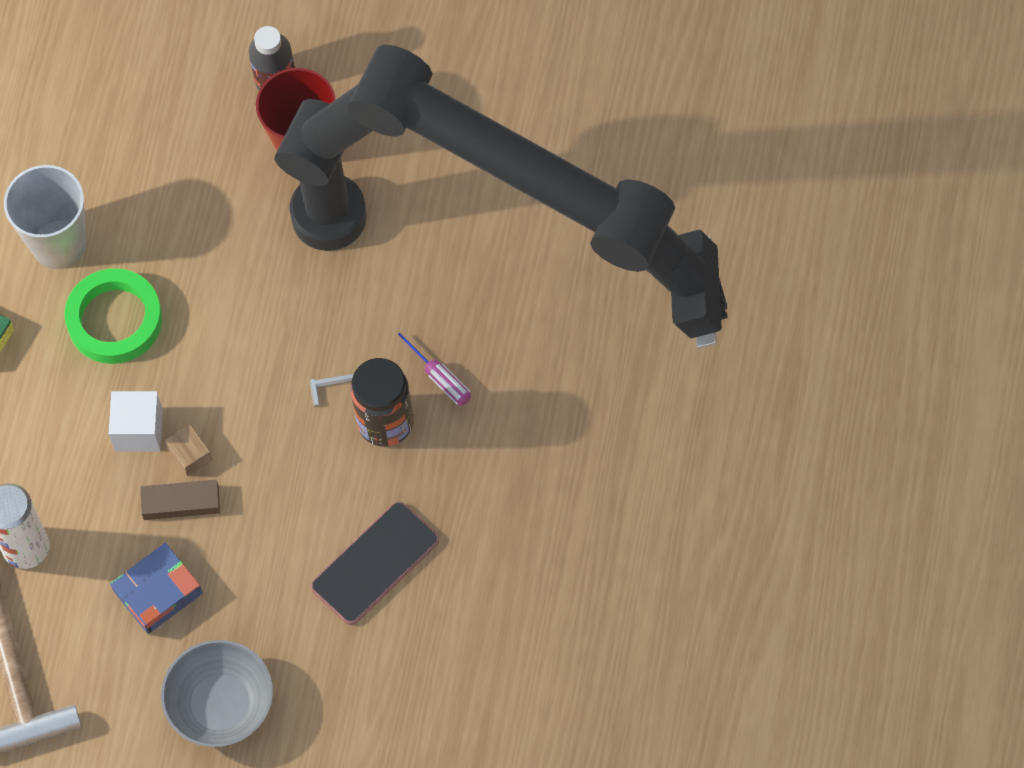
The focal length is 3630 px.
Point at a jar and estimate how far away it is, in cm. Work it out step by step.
Pixel: (382, 402)
Endpoints: (354, 406), (410, 397)
Apparent size = sqrt((410 - 354)^2 + (406 - 397)^2) = 57 px
Real size ≈ 6.3 cm
Distance = focal length * real size / apparent size = 3630 * 6.3 / 57 = 401.2 cm
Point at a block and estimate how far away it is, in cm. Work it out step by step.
Pixel: (180, 499)
Endpoints: (141, 503), (218, 496)
Apparent size = sqrt((218 - 141)^2 + (503 - 496)^2) = 77 px
Real size ≈ 8.6 cm
Distance = focal length * real size / apparent size = 3630 * 8.6 / 77 = 405.4 cm
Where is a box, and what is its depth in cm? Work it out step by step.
Pixel: (156, 588)
Endpoints: (128, 609), (184, 567)
Apparent size = sqrt((184 - 128)^2 + (609 - 567)^2) = 70 px
Real size ≈ 7.7 cm
Distance = focal length * real size / apparent size = 3630 * 7.7 / 70 = 399.3 cm
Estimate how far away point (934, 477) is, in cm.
403.9
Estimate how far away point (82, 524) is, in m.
4.06
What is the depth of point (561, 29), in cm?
427.9
